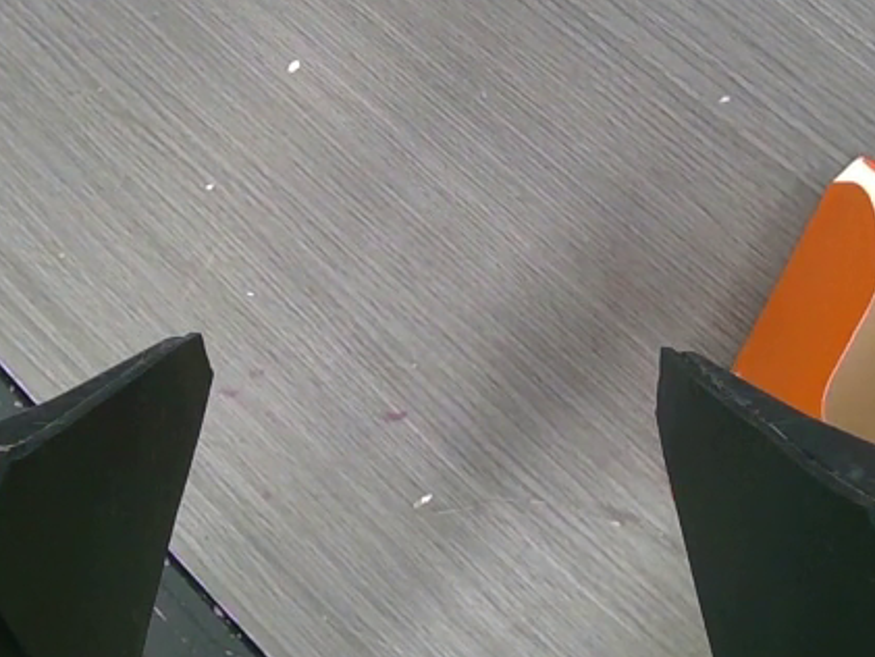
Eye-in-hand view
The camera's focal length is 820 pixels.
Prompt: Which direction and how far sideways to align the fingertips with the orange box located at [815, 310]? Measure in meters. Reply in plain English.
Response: The left/right displacement of the orange box located at [815, 310] relative to the tool tip is 0.114 meters right.

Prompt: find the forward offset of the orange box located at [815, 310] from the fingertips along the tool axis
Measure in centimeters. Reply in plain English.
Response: Only counting the approach direction, the orange box located at [815, 310] is forward of the fingertip plane by 6.3 centimeters.

